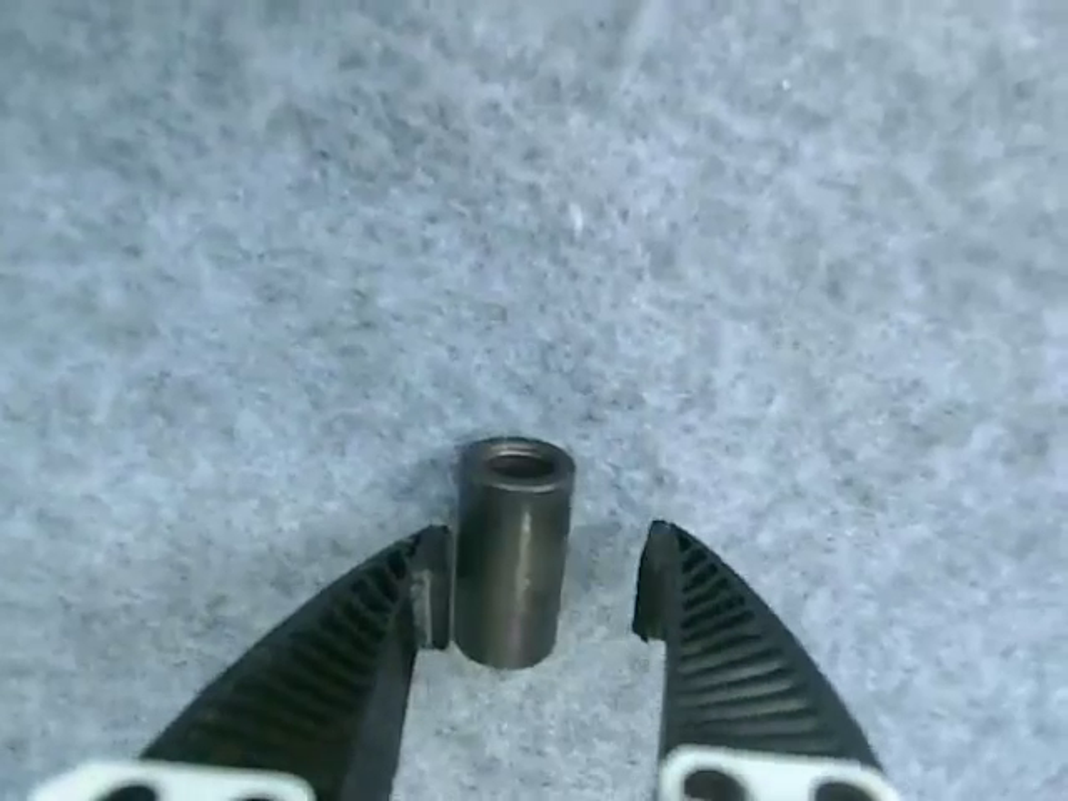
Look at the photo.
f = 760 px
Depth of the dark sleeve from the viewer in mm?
106 millimetres
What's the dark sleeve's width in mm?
16 millimetres
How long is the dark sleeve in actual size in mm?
34 millimetres
